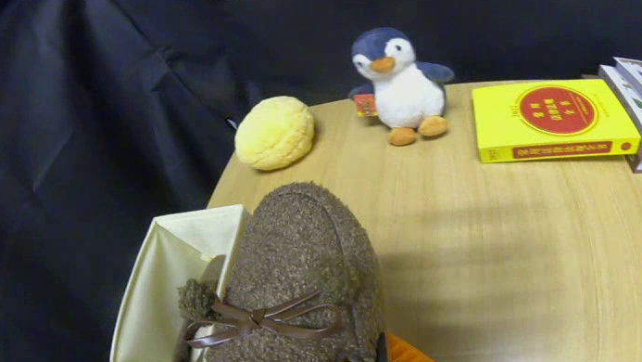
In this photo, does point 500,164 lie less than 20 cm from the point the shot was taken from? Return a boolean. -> false
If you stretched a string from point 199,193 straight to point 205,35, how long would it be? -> Looks like 63.6 cm.
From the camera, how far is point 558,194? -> Close to 32.4 cm.
